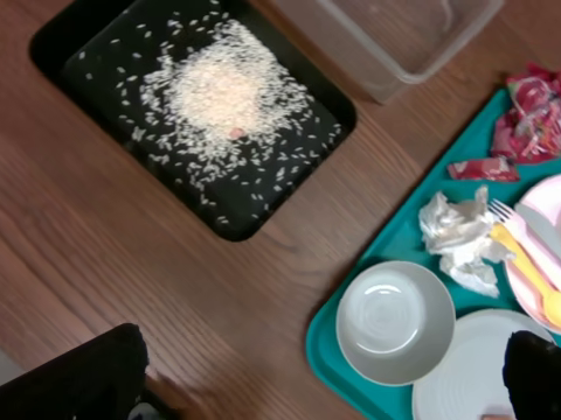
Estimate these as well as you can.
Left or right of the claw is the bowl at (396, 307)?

Right.

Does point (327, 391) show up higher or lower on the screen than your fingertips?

Lower.

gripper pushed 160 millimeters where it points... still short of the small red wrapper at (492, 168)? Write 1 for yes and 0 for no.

1

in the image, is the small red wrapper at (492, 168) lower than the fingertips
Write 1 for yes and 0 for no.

0.

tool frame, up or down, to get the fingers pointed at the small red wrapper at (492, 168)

Down.

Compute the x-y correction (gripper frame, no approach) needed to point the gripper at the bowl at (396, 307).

Right: 7.6 centimeters and down: 20.1 centimeters.

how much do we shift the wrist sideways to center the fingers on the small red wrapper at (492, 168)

Right: 18.3 centimeters.

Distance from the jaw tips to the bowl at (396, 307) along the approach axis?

25.0 centimeters.

